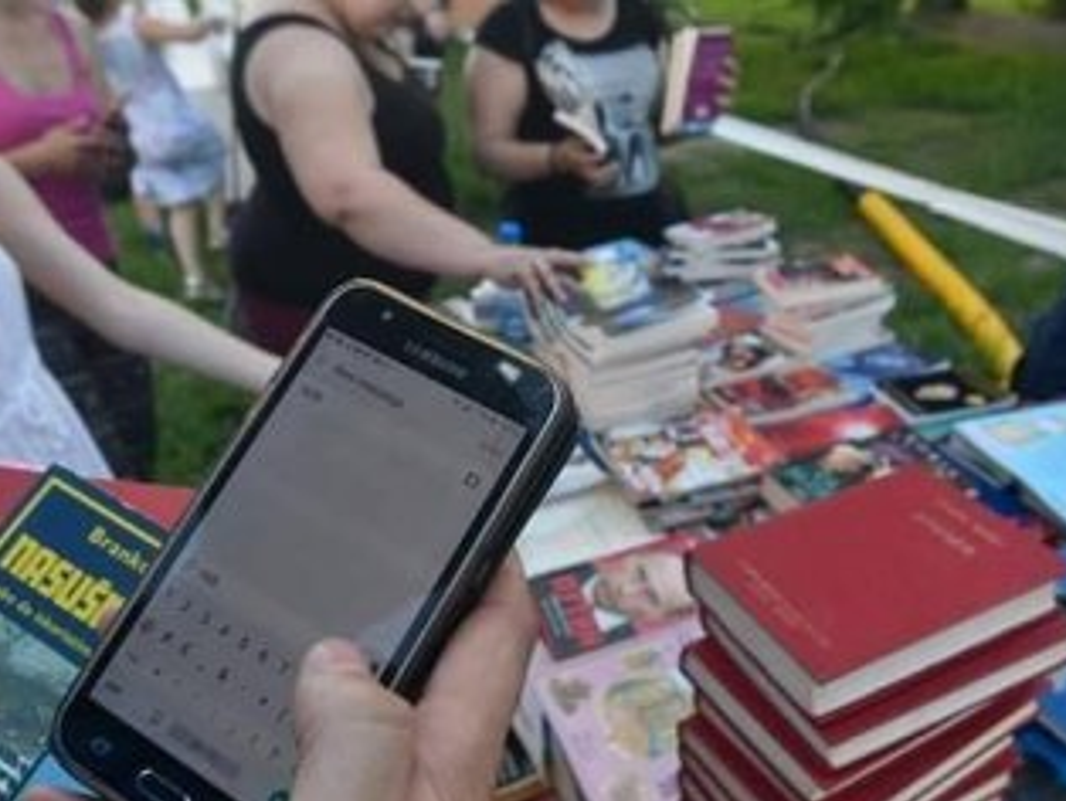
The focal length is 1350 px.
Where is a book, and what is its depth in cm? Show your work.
Location: (870, 582)
Edges: (711, 609), (1057, 558)
Size in the image = sqrt((1057 - 711)**2 + (609 - 558)**2) = 350 px
True size ~ 17.0 cm
Distance from the camera = focal length * true size / size in the image = 1350 * 17.0 / 350 = 65.6 cm
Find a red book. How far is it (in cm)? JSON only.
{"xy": [887, 704], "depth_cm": 63.5}
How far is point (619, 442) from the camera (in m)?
1.038
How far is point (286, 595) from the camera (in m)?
0.554
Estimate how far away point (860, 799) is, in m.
0.646
